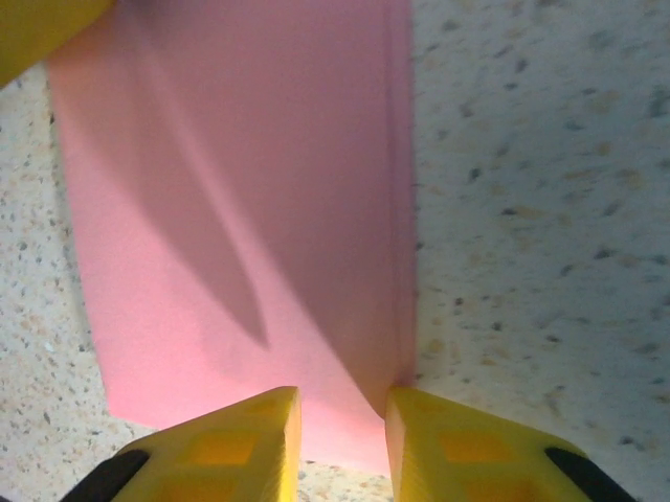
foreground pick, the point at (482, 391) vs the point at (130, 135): point at (482, 391)
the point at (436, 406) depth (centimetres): 8
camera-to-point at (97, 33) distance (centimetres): 10
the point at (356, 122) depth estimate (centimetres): 8
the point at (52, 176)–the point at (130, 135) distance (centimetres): 4
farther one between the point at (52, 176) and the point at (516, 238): point at (52, 176)
